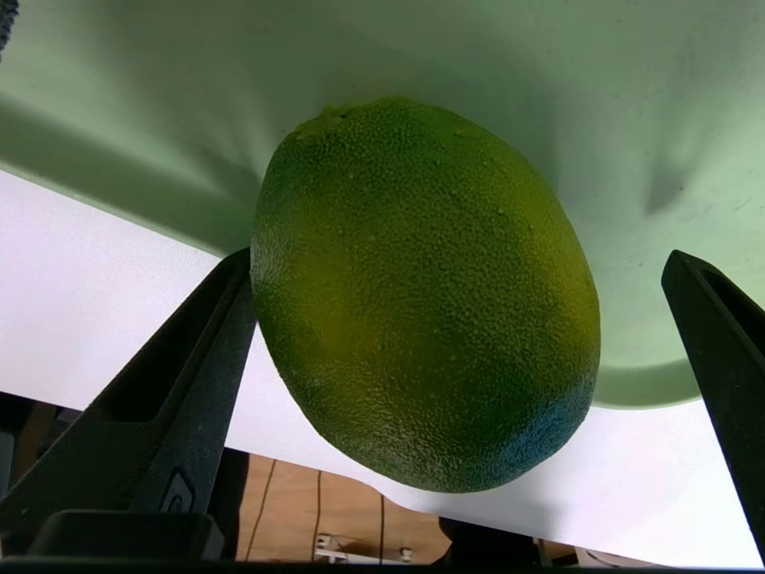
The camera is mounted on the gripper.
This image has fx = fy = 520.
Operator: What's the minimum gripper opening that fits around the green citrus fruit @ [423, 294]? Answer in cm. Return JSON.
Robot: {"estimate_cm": 5.4}
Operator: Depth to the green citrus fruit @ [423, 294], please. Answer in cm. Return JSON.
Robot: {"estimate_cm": 7.6}
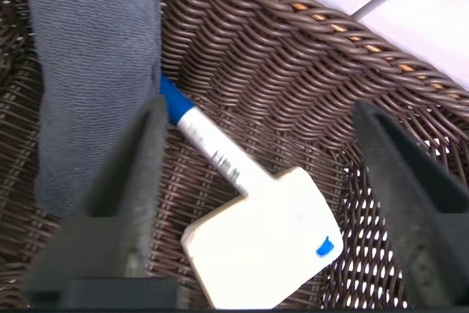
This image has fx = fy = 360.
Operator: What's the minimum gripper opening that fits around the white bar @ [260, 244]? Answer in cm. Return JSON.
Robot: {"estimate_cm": 9.0}
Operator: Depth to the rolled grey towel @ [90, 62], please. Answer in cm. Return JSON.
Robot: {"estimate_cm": 14.9}
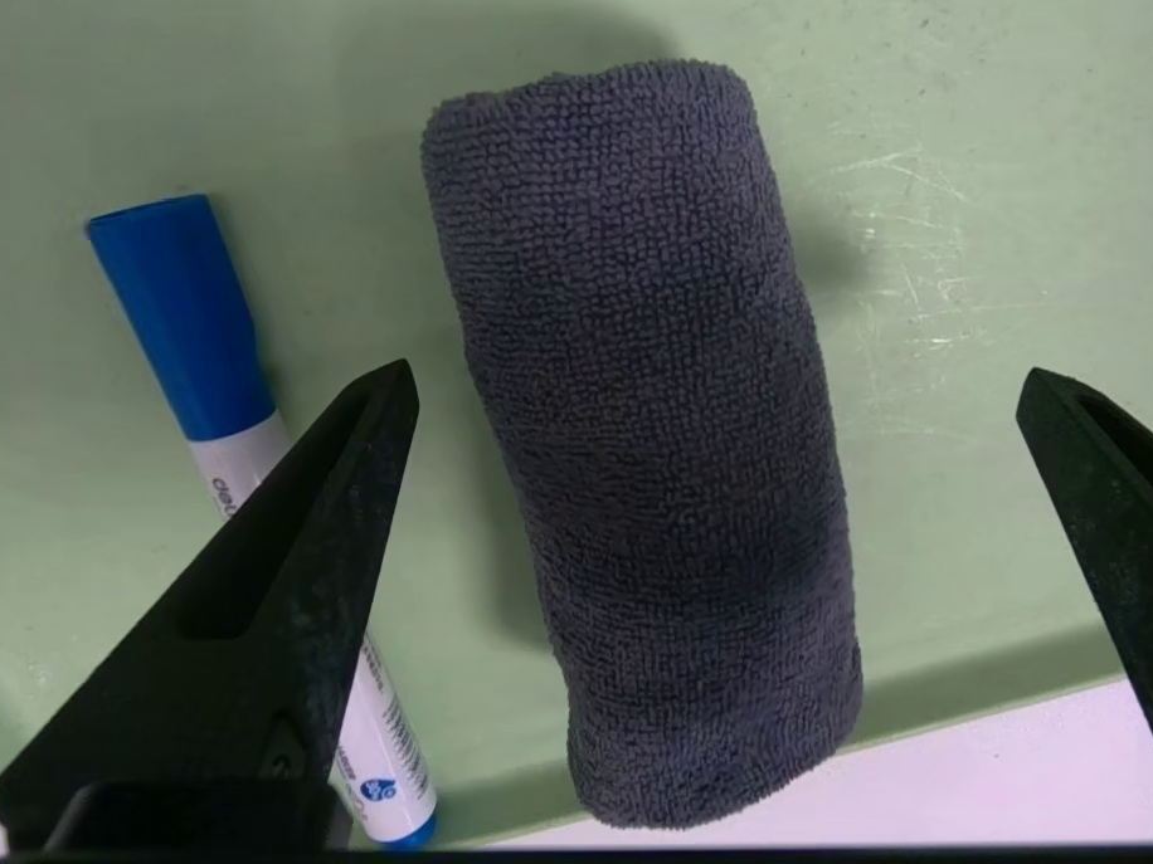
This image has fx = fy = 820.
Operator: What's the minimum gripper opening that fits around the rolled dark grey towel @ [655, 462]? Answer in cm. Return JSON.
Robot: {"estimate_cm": 5.1}
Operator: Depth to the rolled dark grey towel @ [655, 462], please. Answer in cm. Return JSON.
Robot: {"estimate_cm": 11.2}
